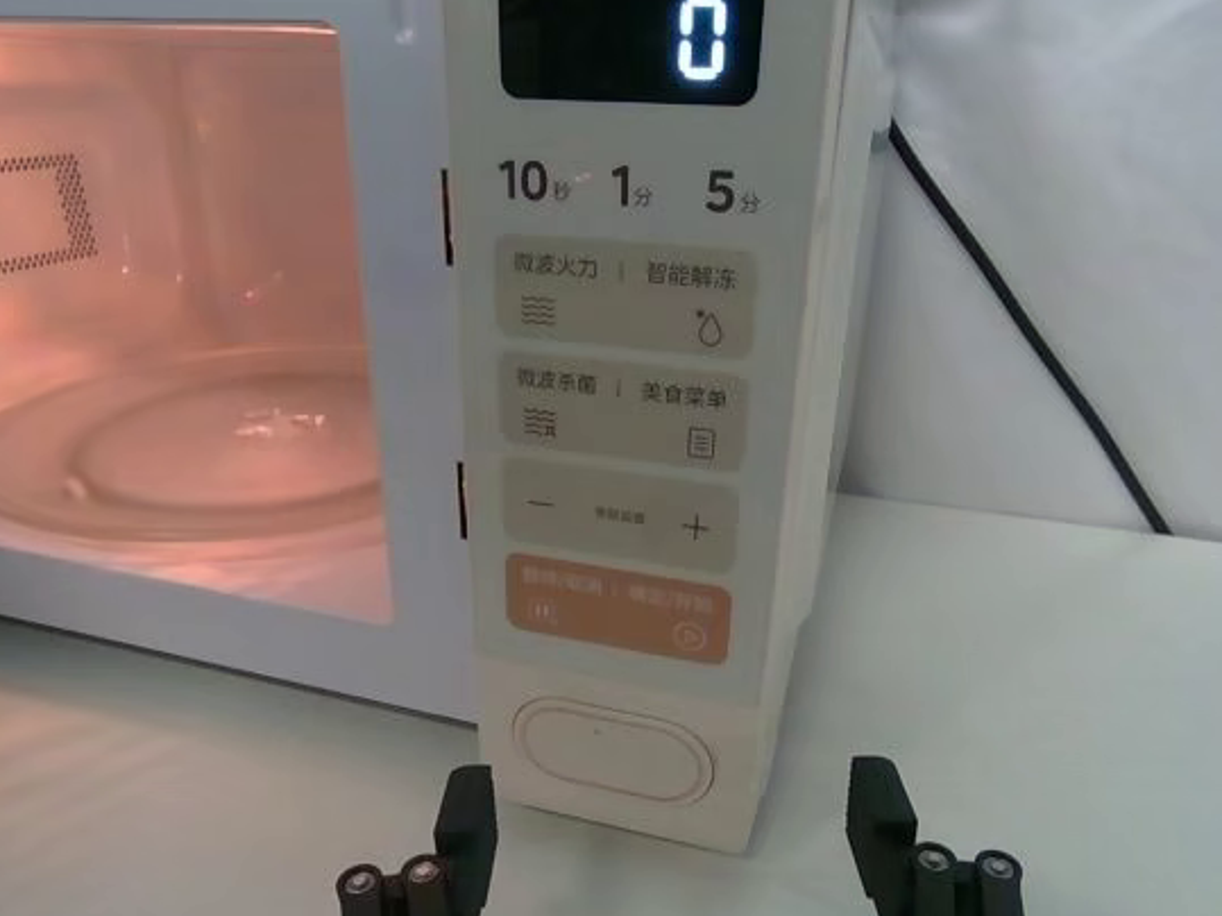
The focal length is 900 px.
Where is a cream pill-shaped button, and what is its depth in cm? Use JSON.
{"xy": [613, 756], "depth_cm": 24.7}
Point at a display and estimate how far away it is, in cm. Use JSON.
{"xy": [631, 37], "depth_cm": 17.2}
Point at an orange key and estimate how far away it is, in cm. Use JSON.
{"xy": [620, 606], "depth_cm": 22.5}
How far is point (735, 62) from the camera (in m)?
0.168
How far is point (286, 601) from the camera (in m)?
0.299
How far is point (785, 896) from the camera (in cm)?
25.6
